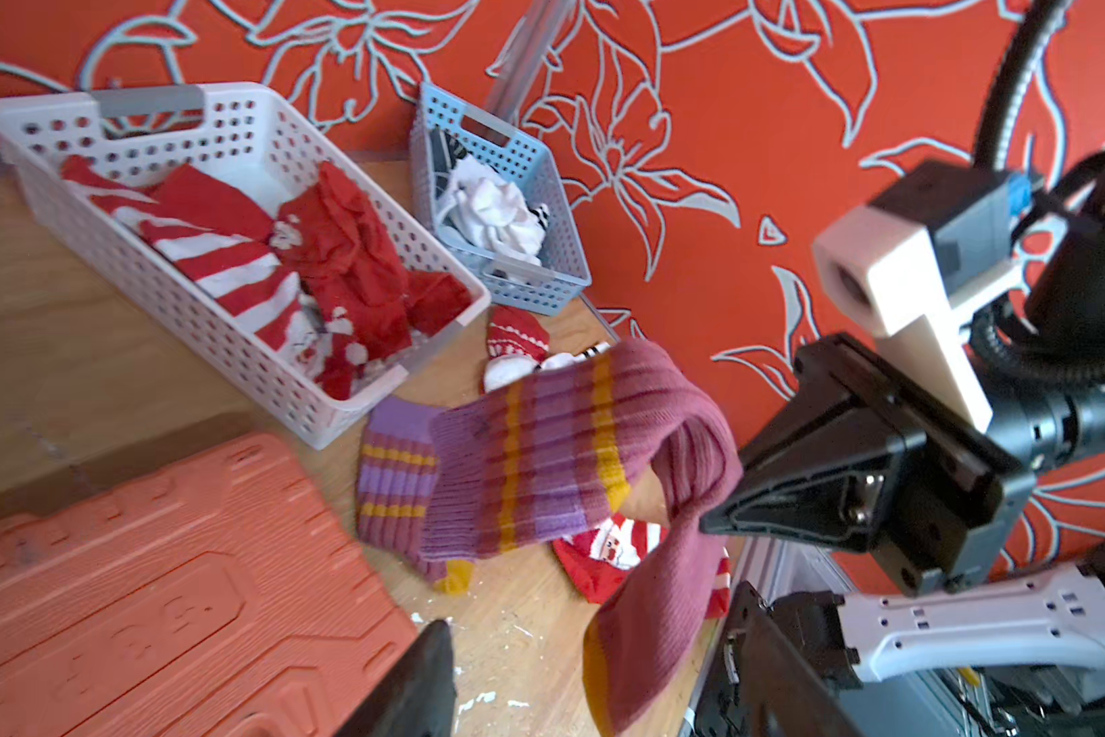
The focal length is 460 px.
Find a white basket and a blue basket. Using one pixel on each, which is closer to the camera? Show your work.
White basket: pixel (253, 145), depth ≈ 46.8 cm
Blue basket: pixel (536, 289), depth ≈ 59.2 cm
Compare the depths: 46.8 < 59.2
Closer: white basket
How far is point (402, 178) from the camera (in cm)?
62.8
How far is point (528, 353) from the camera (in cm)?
57.3
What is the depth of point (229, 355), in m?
0.34
